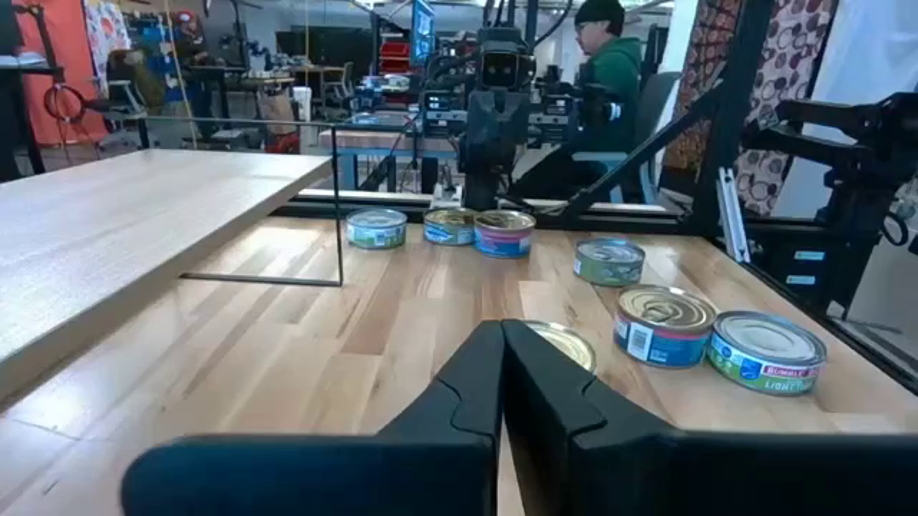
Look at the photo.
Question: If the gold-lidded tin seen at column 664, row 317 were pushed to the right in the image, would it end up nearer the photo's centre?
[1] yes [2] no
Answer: 2

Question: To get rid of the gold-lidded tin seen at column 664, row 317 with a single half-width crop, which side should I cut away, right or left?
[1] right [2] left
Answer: 1

